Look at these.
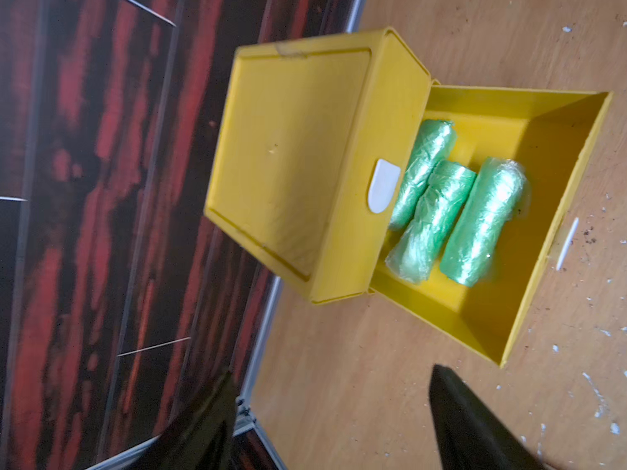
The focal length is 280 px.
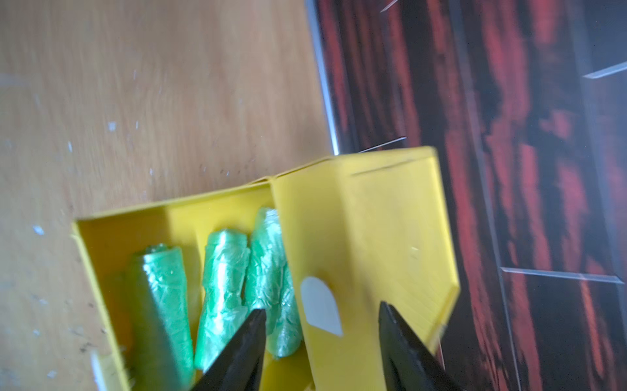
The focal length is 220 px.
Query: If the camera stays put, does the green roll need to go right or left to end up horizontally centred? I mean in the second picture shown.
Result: Right.
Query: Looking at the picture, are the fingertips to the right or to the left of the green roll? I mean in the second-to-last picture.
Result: Left.
